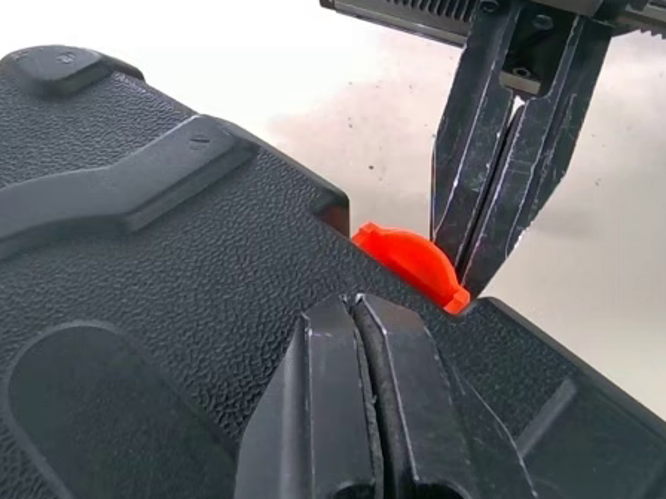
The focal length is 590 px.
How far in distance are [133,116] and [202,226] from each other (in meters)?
0.046

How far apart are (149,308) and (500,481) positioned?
69mm

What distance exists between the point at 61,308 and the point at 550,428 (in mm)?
89

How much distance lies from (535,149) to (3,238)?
11.1 centimetres

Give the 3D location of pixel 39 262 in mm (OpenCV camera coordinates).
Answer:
(-56, 2, 109)

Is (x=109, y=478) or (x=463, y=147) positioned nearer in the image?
(x=109, y=478)

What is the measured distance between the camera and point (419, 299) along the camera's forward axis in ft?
0.383

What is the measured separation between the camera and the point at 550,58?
0.435 feet

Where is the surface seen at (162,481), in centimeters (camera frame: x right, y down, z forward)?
(-2.5, 3.4, 8.2)

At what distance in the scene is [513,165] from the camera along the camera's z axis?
0.427 ft

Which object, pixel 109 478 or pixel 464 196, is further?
pixel 464 196

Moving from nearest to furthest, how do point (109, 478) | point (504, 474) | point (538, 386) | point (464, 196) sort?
1. point (504, 474)
2. point (109, 478)
3. point (538, 386)
4. point (464, 196)

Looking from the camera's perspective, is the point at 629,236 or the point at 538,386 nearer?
the point at 538,386

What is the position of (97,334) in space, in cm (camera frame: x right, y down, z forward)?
(-4.1, 1.5, 9.9)

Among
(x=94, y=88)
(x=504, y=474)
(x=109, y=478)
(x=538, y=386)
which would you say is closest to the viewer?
(x=504, y=474)

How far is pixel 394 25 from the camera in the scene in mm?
165

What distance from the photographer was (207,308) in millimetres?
106

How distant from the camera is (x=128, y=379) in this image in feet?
0.306

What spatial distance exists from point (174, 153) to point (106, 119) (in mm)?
26

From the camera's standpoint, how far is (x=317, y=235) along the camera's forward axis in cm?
12.3

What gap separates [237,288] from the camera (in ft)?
0.362

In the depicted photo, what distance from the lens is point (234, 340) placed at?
0.335ft

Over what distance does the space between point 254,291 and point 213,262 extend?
1.1 cm
